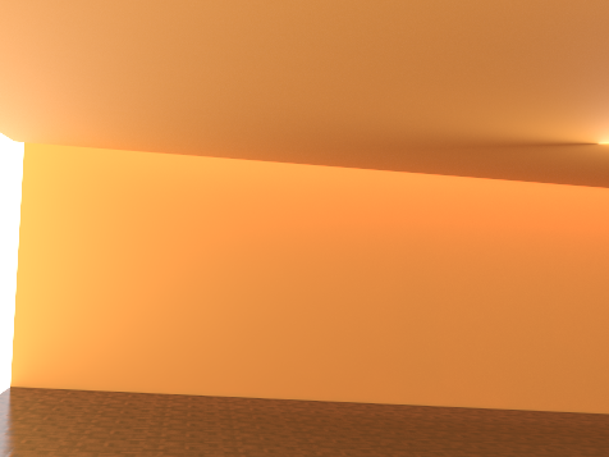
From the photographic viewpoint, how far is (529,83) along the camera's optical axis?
4.08 metres

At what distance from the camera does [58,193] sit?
830cm

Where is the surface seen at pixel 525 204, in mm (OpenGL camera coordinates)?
(1689, 187, -8623)

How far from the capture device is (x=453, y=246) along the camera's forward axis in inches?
337

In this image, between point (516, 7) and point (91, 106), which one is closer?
point (516, 7)

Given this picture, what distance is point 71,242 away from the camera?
8.31 metres

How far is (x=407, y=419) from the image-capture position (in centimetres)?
767

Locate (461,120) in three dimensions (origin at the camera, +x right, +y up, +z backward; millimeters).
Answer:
(718, 491, -5194)

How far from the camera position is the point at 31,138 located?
758cm

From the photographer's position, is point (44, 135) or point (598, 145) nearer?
point (598, 145)

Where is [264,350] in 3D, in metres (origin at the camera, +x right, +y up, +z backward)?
(-0.30, -0.90, -8.42)

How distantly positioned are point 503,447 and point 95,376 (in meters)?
3.17

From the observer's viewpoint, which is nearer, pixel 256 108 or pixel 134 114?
pixel 256 108

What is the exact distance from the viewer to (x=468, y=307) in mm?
8560

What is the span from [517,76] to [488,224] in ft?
15.5

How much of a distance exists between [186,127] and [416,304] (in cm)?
293

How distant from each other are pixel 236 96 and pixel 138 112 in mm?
946

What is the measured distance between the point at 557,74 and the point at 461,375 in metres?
4.98

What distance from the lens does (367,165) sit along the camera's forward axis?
7.81 m

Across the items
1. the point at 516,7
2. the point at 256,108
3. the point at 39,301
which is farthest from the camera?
the point at 39,301

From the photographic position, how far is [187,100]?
5.18 meters

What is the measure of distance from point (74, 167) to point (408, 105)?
406 cm

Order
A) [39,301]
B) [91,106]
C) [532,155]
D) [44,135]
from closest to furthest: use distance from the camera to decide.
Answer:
[91,106]
[532,155]
[44,135]
[39,301]
